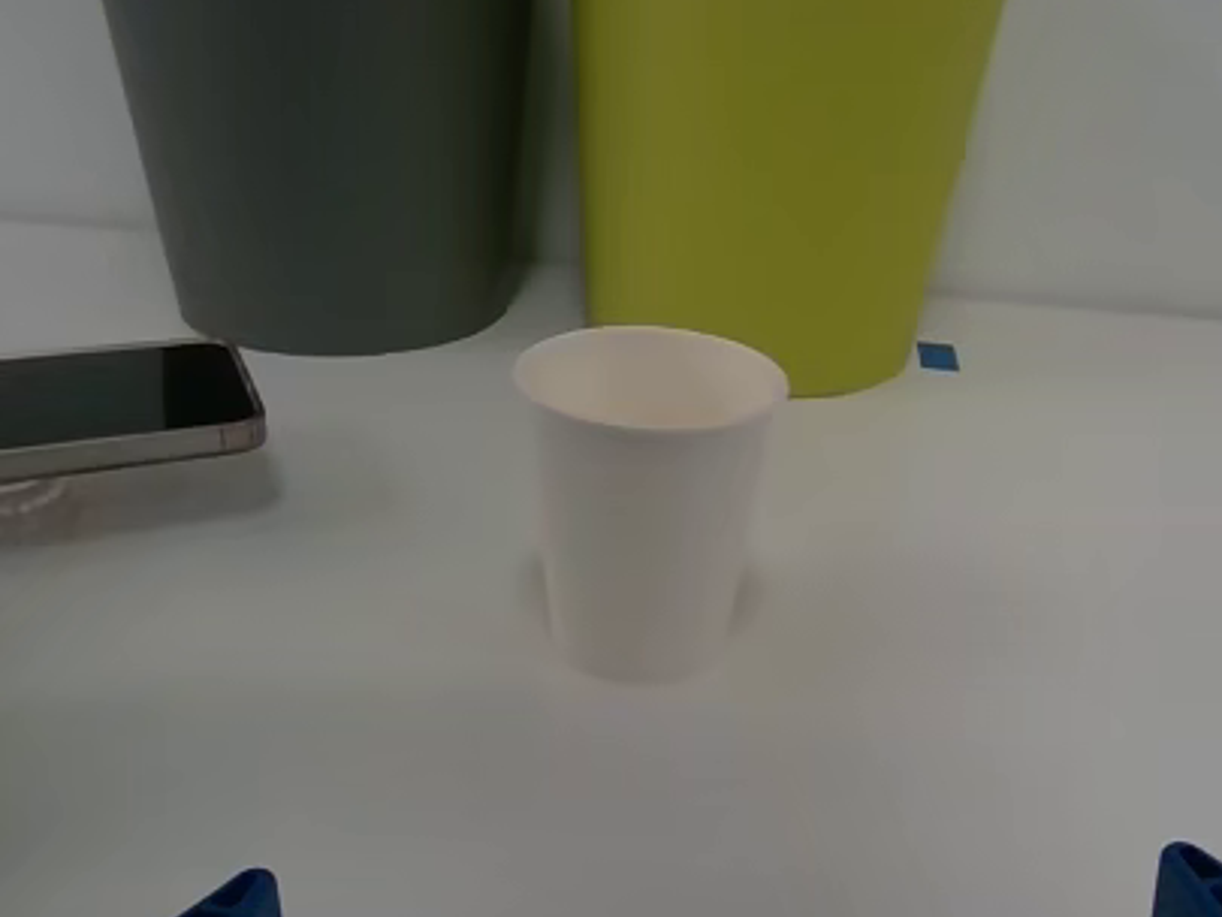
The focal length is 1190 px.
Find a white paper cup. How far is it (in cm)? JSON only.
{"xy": [650, 493], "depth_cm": 29.0}
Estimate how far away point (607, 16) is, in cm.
46.3
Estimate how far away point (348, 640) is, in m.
0.340
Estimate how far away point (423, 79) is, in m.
0.480
